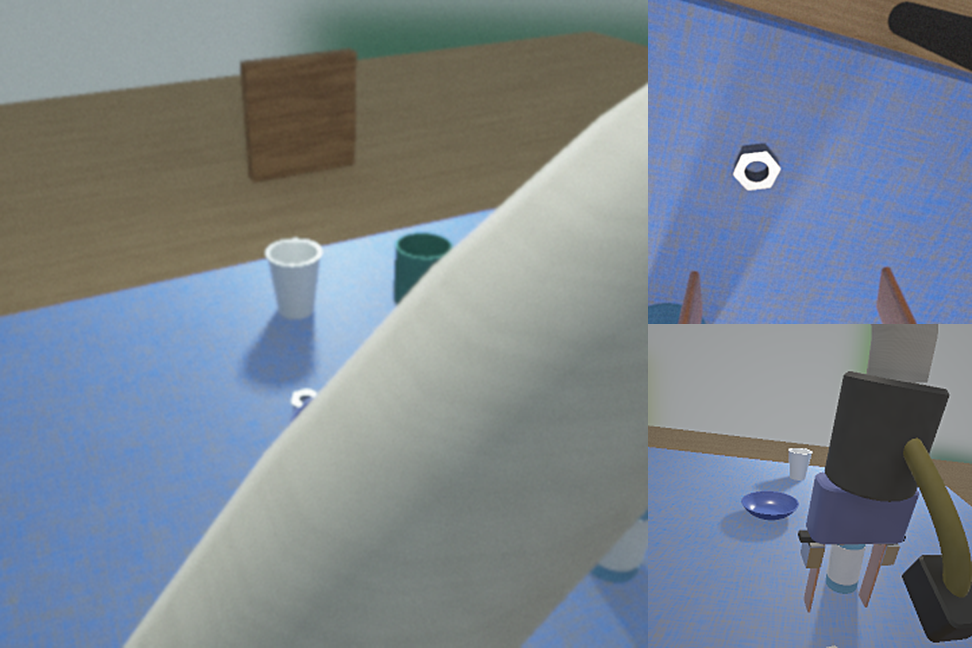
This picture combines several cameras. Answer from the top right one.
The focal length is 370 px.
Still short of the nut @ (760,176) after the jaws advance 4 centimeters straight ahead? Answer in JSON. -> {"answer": true}
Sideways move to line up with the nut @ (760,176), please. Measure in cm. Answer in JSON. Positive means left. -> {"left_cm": 0.9}
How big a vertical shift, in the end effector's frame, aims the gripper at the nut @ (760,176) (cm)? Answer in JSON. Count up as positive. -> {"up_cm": 0.1}
